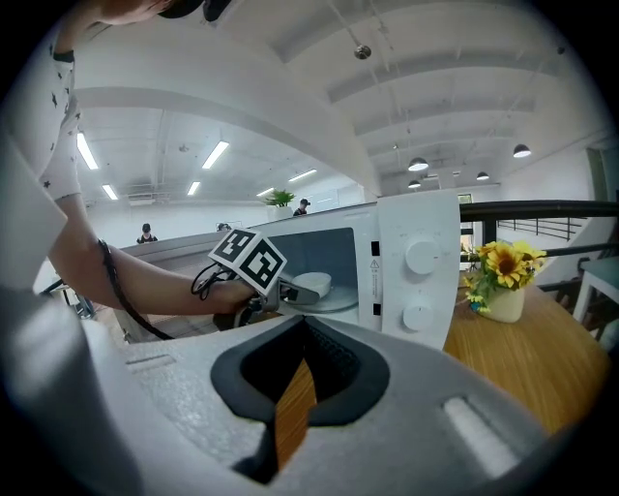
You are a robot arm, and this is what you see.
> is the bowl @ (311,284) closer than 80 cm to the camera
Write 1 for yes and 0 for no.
1
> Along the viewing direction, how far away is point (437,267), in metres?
0.135 m, roughly.
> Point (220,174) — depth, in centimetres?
About 404.2 cm from the camera.
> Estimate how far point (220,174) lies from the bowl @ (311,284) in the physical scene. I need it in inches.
Roughly 206.4 in in a straight line.
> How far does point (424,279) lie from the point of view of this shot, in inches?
Somewhere near 5.8 in.
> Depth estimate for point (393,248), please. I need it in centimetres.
Close to 16.8 cm.
